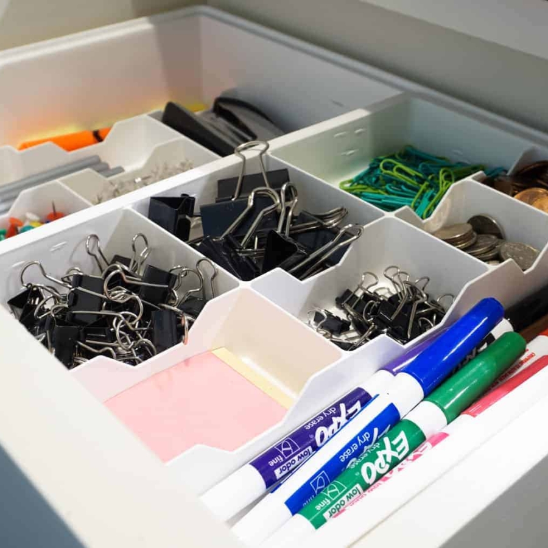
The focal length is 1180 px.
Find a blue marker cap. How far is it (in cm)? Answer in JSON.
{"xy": [454, 344], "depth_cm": 49.2}
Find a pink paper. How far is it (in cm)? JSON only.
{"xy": [196, 408], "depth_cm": 49.1}
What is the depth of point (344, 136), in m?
0.647
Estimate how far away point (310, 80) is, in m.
0.711
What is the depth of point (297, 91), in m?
0.725
